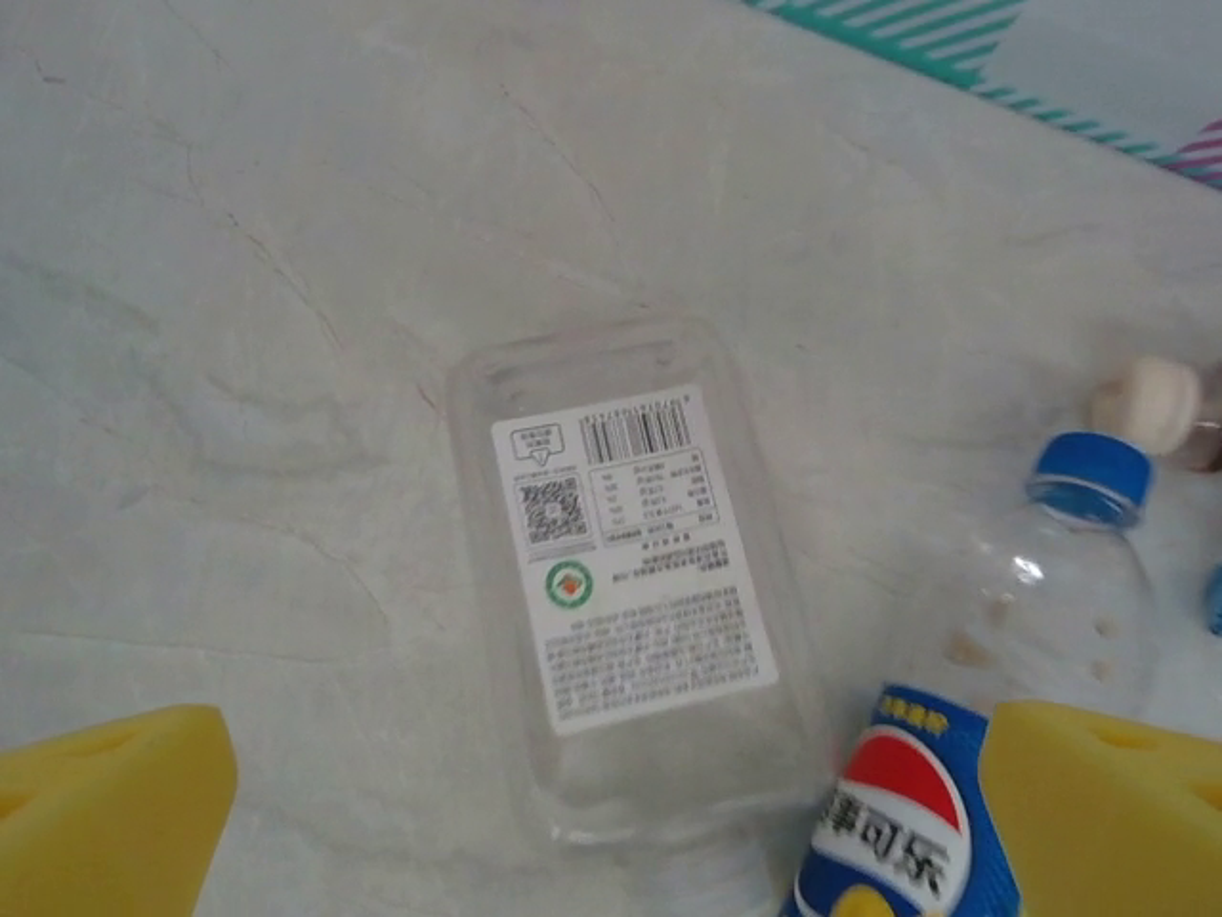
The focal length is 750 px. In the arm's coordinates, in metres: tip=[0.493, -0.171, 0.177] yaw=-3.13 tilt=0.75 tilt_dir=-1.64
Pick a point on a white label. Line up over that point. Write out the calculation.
White label: pixel (631, 595)
Where the gripper would land: (575, 716)
Offset right in the image: about 0.014 m
Offset up in the image: about 0.030 m
Image right, in the arm's axes = (cos(yaw), sin(yaw)) = (cos(-3.13), sin(-3.13)) = (-1.000, -0.012)
Image up, in the arm's axes = (-sin(yaw), cos(yaw)) = (0.012, -1.000)
Move = offset right * image right + offset up * image up = 0.014 * (-1.000, -0.012) + 0.030 * (0.012, -1.000) = (-0.014, -0.030) m
New position = tip + move = (0.493, -0.171) + (-0.014, -0.030) = (0.479, -0.201) m
Distance to move = sqrt((-0.014)^2 + (-0.030)^2) = 0.033 m
Already lined up (within 0.02 m)? 0.033 >= 0.02, so no
